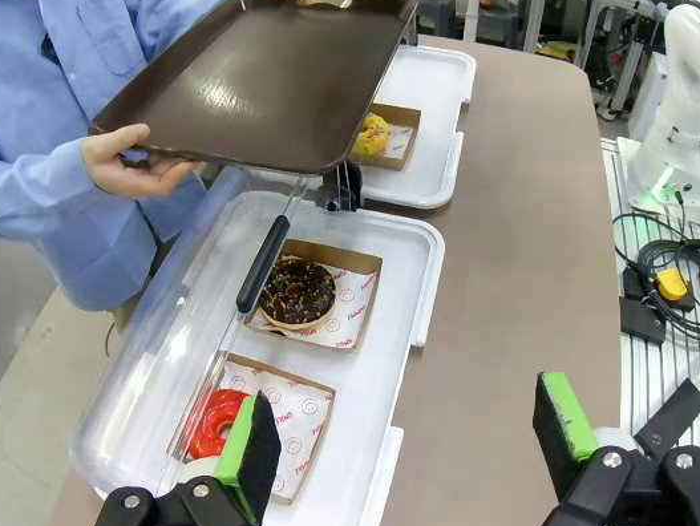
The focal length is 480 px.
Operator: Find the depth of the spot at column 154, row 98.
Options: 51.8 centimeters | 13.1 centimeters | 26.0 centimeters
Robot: 51.8 centimeters
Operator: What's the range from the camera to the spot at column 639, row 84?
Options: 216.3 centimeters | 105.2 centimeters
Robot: 216.3 centimeters
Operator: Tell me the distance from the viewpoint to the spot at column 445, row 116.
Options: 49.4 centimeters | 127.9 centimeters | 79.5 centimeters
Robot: 79.5 centimeters
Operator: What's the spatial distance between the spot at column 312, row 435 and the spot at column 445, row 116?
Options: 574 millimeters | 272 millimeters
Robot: 574 millimeters
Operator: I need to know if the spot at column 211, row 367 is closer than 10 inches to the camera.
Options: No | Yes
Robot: No
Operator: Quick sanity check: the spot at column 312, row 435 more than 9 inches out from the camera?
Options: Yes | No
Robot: Yes
